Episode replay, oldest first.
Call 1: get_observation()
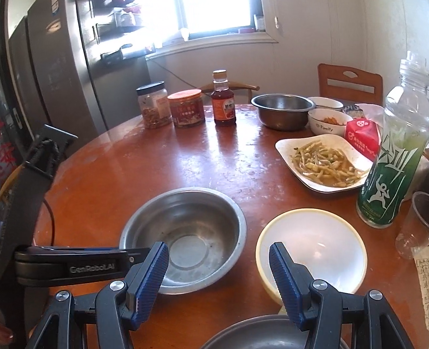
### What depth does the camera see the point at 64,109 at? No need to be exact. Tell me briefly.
Estimated at 34 in.

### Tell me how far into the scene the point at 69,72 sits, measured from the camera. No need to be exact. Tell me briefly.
Depth: 29 in.

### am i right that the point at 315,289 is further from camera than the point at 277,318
nope

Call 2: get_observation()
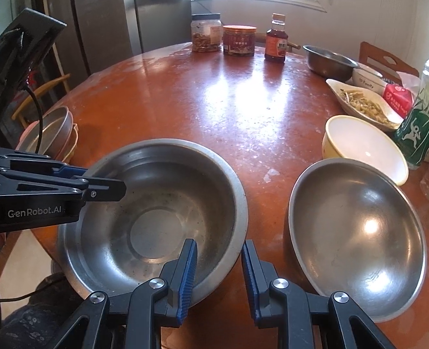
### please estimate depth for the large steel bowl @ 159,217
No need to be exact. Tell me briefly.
7 in, roughly.

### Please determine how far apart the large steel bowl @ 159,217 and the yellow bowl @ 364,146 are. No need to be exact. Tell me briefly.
roughly 10 in

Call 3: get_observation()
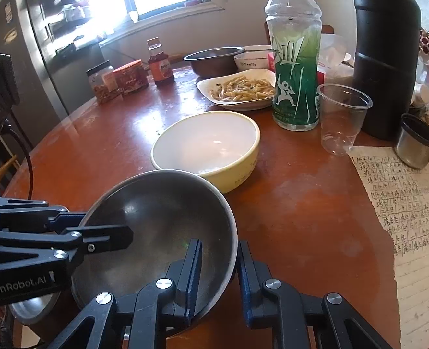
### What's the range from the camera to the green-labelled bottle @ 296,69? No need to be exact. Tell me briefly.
The depth is 8 in.

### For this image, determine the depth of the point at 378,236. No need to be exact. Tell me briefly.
It's 5 in away.

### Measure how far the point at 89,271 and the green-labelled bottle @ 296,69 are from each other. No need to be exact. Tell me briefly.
My estimate is 11 in.

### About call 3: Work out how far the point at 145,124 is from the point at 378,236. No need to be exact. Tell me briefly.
Around 16 in.

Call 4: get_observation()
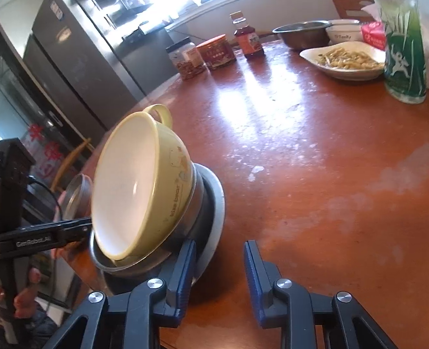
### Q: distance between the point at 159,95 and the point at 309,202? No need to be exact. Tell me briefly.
Straight line: 25 in.

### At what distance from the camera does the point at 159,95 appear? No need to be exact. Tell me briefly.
26 in.

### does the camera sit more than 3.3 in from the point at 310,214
yep

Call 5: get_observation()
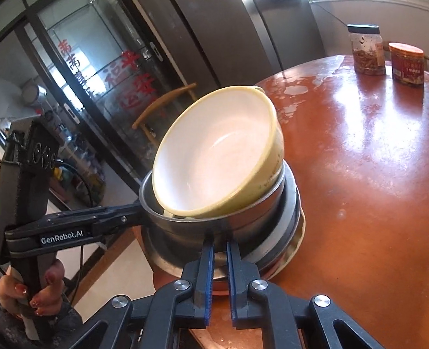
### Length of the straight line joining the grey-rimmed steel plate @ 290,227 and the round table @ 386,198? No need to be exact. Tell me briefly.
It comes to 5 in.

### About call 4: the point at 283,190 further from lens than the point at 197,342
yep

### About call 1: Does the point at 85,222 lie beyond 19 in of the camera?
nope

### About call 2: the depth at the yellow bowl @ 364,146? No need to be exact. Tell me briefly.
That's 8 in.

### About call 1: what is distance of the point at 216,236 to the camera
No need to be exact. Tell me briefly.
Around 9 in.

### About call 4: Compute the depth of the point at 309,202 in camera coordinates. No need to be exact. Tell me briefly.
It's 6 in away.

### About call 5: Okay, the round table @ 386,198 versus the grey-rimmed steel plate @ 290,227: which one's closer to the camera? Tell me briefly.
I'd say the grey-rimmed steel plate.

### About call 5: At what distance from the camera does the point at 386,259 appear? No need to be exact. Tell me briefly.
I'd say 5 in.

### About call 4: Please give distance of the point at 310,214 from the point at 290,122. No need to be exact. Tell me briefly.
That's roughly 5 in.

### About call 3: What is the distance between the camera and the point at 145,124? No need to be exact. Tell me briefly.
Maybe 14 in.

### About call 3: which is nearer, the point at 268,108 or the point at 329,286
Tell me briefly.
The point at 329,286, I think.

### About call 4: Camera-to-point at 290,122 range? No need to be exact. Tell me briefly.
I'd estimate 9 in.

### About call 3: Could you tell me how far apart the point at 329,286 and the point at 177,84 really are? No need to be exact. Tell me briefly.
Somewhere around 22 in.

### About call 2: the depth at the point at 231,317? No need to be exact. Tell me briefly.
4 in, roughly.

